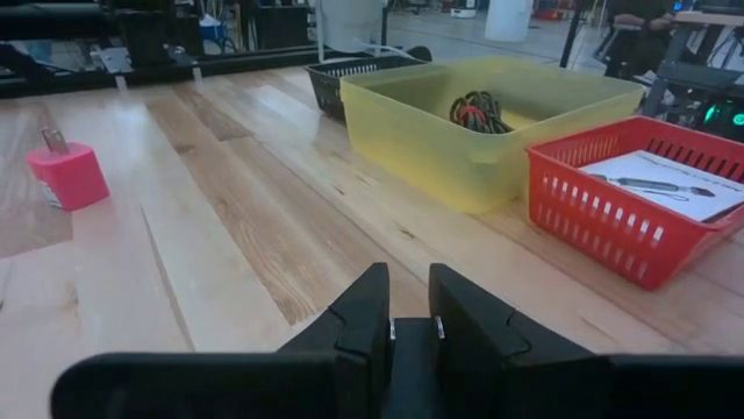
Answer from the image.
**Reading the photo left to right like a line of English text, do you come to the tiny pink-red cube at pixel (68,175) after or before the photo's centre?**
before

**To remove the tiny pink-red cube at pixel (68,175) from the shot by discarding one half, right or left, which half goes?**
left

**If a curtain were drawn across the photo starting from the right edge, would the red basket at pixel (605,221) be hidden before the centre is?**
yes

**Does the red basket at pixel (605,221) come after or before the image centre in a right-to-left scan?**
before

